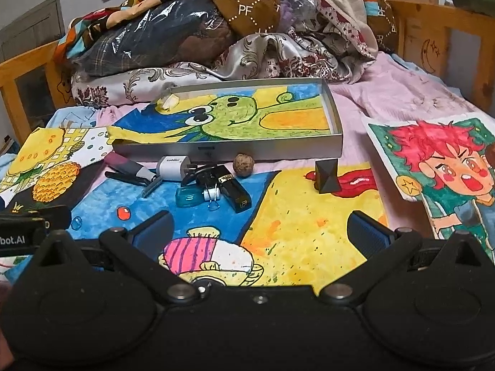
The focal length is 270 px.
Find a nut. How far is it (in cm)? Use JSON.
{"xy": [244, 164], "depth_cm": 33.2}
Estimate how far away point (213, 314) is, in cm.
4.9
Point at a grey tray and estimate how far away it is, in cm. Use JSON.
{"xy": [228, 149], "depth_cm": 36.5}
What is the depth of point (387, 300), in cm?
5.0
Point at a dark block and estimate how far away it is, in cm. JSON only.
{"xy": [326, 176], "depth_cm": 30.0}
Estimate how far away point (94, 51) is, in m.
0.580
